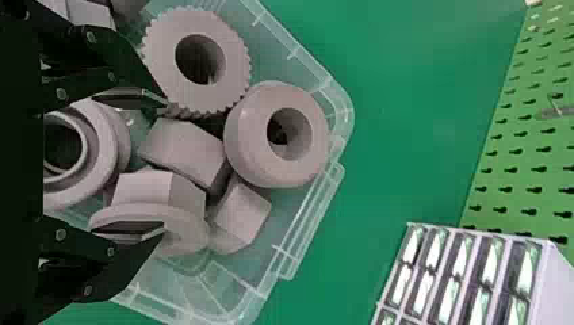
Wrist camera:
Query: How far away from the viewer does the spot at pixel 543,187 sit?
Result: 57 centimetres or so.
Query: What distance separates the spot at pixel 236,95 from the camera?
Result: Depth: 30 centimetres.
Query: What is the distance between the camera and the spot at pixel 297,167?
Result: Depth: 27 centimetres.
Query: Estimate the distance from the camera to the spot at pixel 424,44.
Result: Its depth is about 64 centimetres.
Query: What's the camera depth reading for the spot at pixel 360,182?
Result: 52 centimetres, roughly.
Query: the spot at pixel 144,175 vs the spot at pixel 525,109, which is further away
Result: The more distant is the spot at pixel 525,109.
